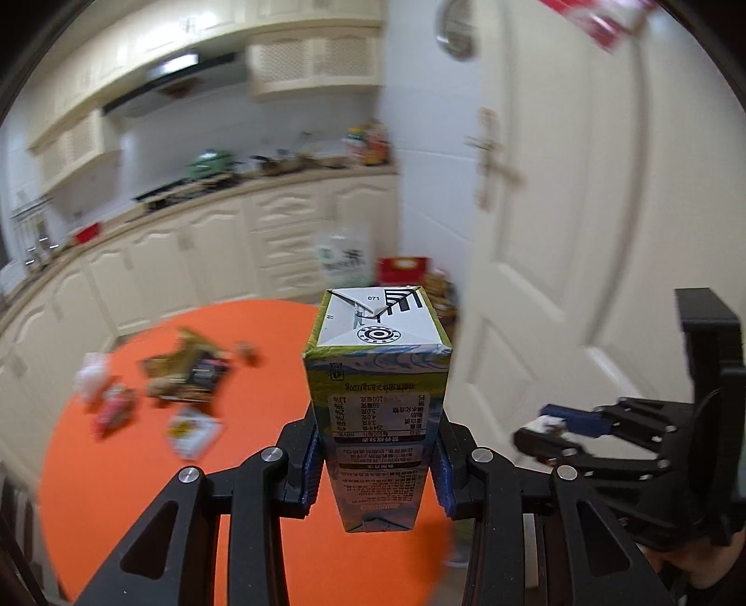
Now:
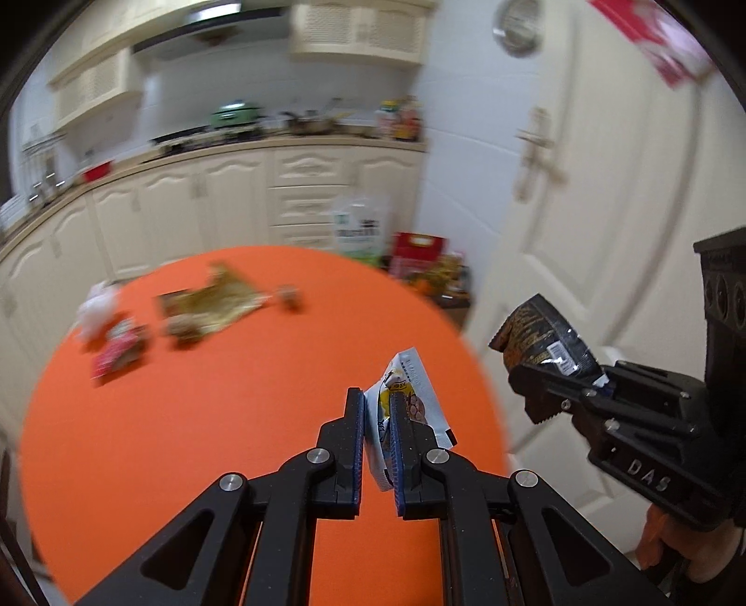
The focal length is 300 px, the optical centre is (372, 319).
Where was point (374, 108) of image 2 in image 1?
[341, 137]
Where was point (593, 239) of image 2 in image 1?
[557, 238]
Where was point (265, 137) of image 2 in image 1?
[241, 183]
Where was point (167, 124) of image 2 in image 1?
[148, 180]
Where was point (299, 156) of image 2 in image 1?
[275, 197]
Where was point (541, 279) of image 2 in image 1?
[515, 287]
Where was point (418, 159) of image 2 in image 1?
[392, 182]
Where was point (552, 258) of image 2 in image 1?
[522, 264]
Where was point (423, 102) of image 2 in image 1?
[387, 124]
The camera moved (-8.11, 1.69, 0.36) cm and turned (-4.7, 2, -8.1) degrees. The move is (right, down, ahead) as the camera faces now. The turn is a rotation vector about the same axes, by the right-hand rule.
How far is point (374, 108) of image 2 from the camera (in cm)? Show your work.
Same point in image 1: (341, 137)
Lens distortion: too large to triangulate
Estimated depth: about 171.9 cm
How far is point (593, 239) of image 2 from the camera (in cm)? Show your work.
Same point in image 1: (557, 238)
Lens distortion: too large to triangulate
Estimated depth: about 40.4 cm
